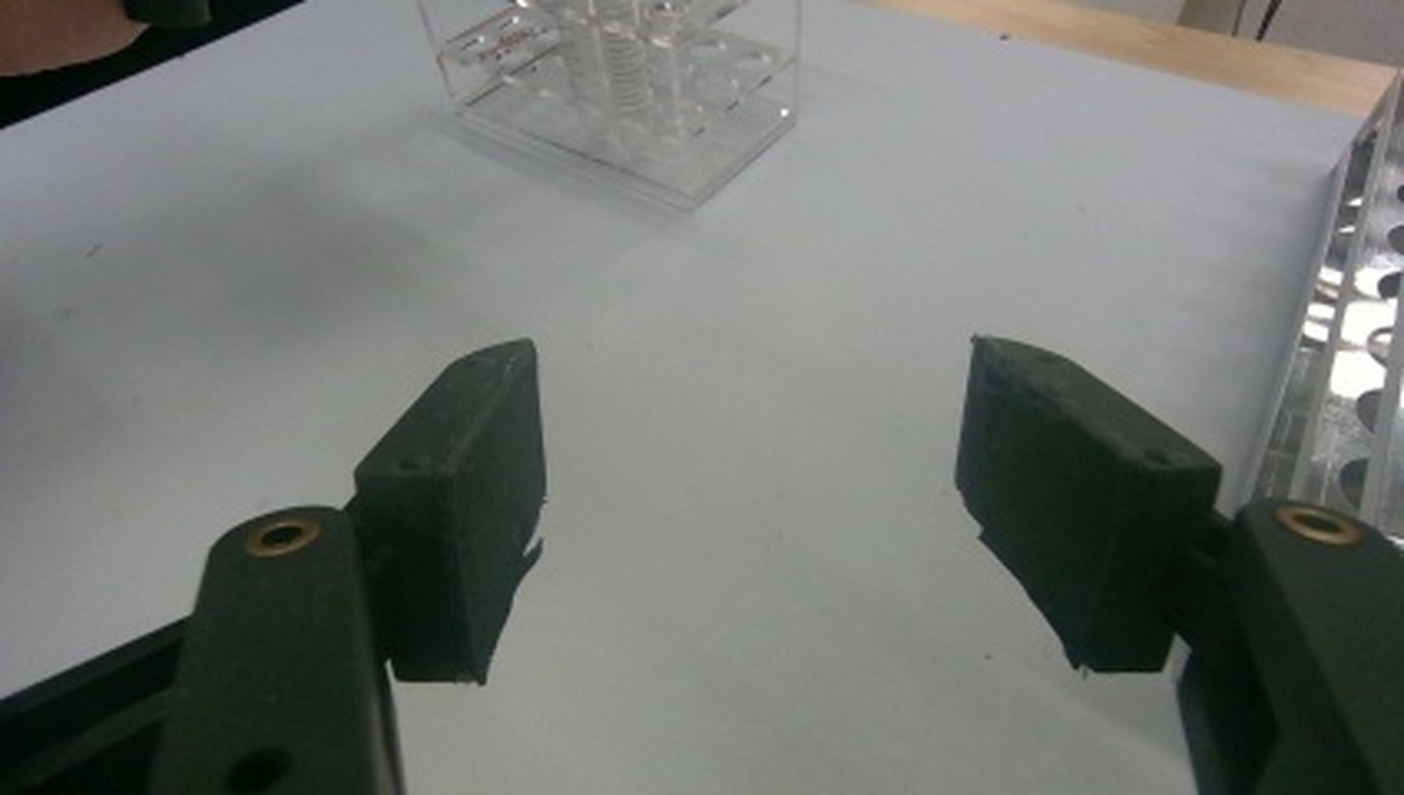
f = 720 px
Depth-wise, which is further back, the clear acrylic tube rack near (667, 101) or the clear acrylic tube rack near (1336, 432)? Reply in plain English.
The clear acrylic tube rack near (667, 101), I'd say.
